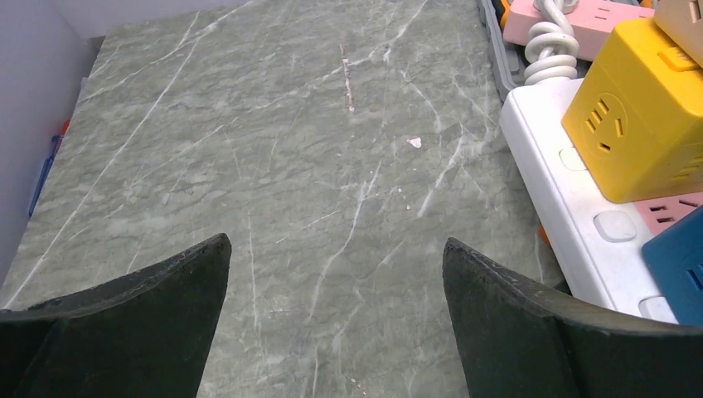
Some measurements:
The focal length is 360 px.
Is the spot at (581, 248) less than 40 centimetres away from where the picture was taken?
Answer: yes
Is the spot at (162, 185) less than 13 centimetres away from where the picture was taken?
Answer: no
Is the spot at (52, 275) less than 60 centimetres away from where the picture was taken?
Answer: yes
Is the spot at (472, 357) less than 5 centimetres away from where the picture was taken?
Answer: no
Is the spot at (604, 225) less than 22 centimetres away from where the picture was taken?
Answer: yes
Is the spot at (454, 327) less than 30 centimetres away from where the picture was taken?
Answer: yes
